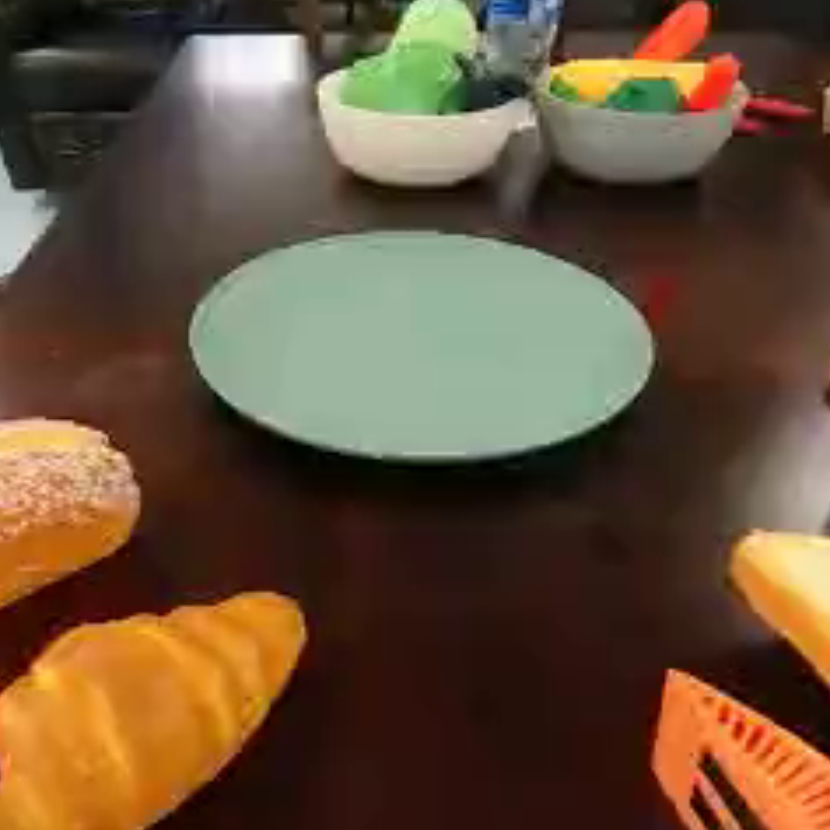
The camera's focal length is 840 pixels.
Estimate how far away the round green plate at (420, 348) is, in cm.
45.4
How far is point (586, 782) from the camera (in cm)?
27.2
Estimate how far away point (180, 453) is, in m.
0.41
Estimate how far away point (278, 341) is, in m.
0.47
